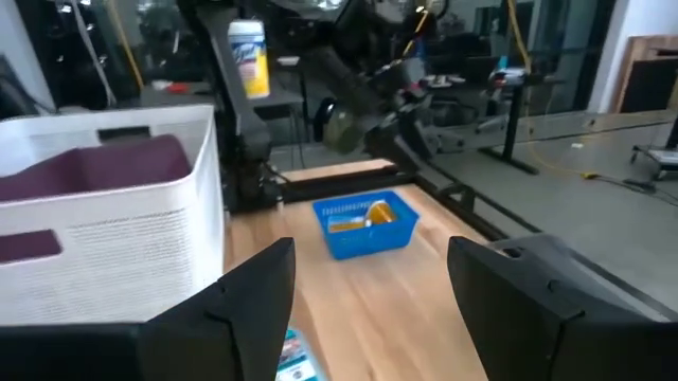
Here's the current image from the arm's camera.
For the next grasp on the white basket at (117,259), shift left or shift right?
left

For the next grasp on the maroon cloth at (101,169), shift left or shift right?
left

Is the maroon cloth at (101,169) beyond where the jaws end up after a 20 in advance along their pointing direction? Reply YES or NO.
NO

The white basket at (117,259): still ahead of the fingertips after they advance 3 in in the direction they face? Reply YES or NO.
YES

In the wrist camera image, does the gripper need to move up or down to point straight at the white basket at (117,259)?
down

